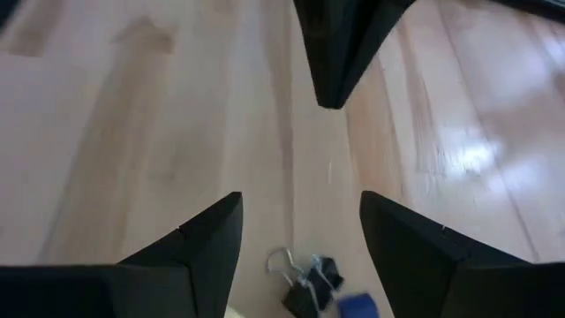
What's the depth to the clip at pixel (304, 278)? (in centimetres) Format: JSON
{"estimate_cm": 16.5}
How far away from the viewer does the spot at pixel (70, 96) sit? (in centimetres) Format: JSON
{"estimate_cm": 17.5}
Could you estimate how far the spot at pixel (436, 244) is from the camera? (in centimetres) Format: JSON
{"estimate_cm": 6.8}
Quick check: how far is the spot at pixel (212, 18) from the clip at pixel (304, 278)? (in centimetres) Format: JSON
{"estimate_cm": 20.9}
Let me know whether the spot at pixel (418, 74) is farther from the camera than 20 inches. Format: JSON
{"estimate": false}
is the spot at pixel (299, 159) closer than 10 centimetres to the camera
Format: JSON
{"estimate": false}
